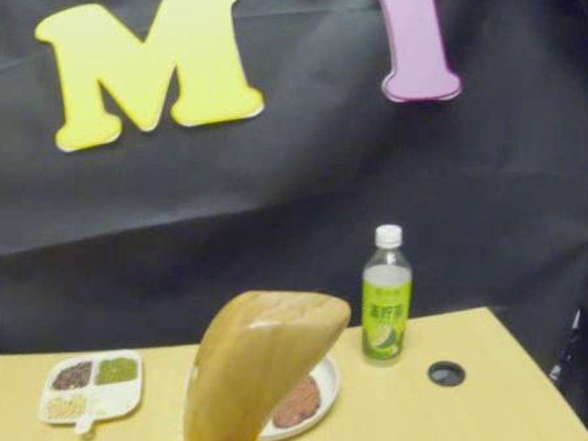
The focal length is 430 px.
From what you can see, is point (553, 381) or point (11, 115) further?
point (553, 381)

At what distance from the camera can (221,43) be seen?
64.5cm

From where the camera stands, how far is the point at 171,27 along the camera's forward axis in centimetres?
62.1

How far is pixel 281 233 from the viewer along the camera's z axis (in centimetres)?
73.6

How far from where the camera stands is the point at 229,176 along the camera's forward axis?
696 mm

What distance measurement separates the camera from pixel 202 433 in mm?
92

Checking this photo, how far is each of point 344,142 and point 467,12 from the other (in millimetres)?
421

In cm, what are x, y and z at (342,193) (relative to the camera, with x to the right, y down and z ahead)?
(8.7, -5.6, 73.6)

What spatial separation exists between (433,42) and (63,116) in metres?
0.672

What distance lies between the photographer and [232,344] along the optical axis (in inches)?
3.52

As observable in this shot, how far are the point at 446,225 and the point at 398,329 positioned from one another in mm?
328

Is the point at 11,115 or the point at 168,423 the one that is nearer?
the point at 168,423

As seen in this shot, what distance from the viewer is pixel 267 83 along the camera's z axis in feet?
2.207

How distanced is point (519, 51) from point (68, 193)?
3.041 ft

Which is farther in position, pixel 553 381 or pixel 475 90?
pixel 553 381

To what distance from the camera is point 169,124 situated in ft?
2.169

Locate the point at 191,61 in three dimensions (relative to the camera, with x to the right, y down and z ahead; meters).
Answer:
(-0.155, -0.308, 0.644)

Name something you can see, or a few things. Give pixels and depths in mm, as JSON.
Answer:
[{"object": "wooden spoon", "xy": [249, 380], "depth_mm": 90}, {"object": "bottle", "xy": [385, 295], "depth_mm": 521}]
